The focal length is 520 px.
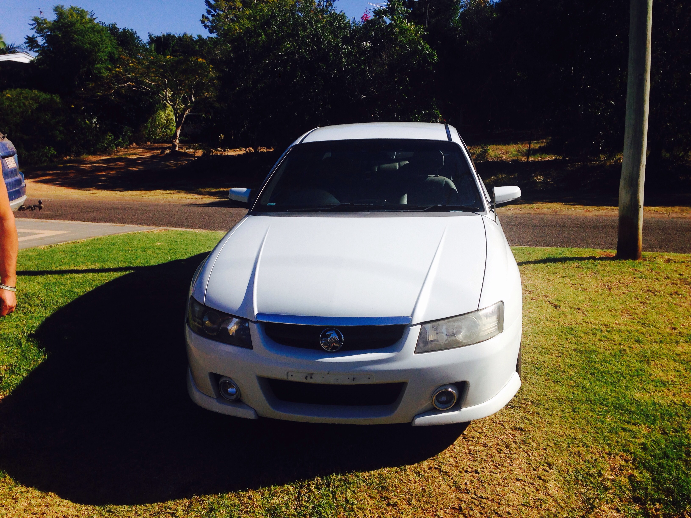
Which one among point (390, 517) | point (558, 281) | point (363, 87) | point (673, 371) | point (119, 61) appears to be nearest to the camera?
point (390, 517)

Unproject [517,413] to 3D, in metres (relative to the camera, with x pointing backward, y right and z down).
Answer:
(-3.05, 1.01, 0.91)

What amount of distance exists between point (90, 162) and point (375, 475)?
28394 mm

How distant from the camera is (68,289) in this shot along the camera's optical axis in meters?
5.22

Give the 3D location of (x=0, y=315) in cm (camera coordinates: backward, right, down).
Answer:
(-182, -121, 20)

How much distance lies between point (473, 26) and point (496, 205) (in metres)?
22.3

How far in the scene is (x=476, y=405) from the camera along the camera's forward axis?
8.18 feet

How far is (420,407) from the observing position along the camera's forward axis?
2.42 m

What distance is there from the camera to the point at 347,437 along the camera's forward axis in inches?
114

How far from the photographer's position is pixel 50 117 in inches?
1017

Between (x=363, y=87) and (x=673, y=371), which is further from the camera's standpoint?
(x=363, y=87)

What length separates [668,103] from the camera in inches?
563

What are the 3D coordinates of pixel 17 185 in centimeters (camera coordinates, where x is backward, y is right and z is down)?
(-557, -351, -79)

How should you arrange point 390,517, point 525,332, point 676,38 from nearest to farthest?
point 390,517
point 525,332
point 676,38

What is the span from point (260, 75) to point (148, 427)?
18.0 m

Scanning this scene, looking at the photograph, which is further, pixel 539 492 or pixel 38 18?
pixel 38 18

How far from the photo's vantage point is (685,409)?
304cm

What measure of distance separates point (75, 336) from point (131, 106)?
30.5 m

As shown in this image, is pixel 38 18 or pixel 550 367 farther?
pixel 38 18

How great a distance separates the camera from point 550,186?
16.3 metres

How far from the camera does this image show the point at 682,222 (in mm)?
10047

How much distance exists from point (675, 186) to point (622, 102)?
9.22 feet

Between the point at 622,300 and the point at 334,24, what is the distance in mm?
16528
